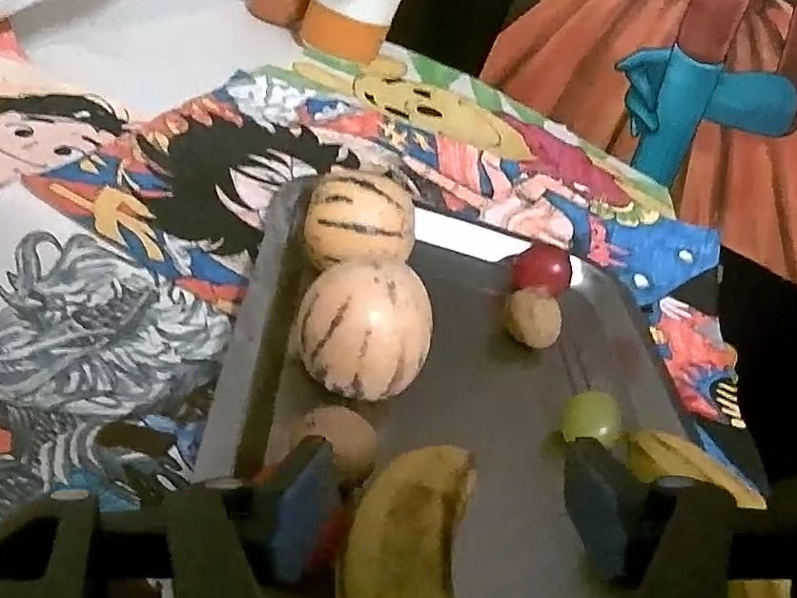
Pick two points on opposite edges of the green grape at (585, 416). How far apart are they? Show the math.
Physical span ≈ 2.5 cm
Opposite edges: (562, 414), (621, 421)
Apparent span = √((621 - 562)² + (421 - 414)²) = 59 px
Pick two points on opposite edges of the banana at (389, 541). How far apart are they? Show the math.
Physical span ≈ 2.9 cm
Opposite edges: (344, 537), (453, 548)
Apparent span = √((453 - 344)² + (548 - 537)²) = 110 px
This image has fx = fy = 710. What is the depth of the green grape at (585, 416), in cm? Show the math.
Depth = focal length × physical span / apparent span = 710 × 2.5 / 59 = 30.1 cm
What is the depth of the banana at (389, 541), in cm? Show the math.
Depth = focal length × physical span / apparent span = 710 × 2.9 / 110 = 18.7 cm
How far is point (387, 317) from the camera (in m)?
0.246
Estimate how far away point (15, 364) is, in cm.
19.8
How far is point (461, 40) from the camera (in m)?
0.913
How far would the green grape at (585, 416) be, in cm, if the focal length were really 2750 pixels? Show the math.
Depth = focal length × physical span / apparent span = 2750 × 2.5 / 59 = 116.5 cm
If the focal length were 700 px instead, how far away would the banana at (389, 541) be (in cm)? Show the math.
Depth = focal length × physical span / apparent span = 700 × 2.9 / 110 = 18.5 cm
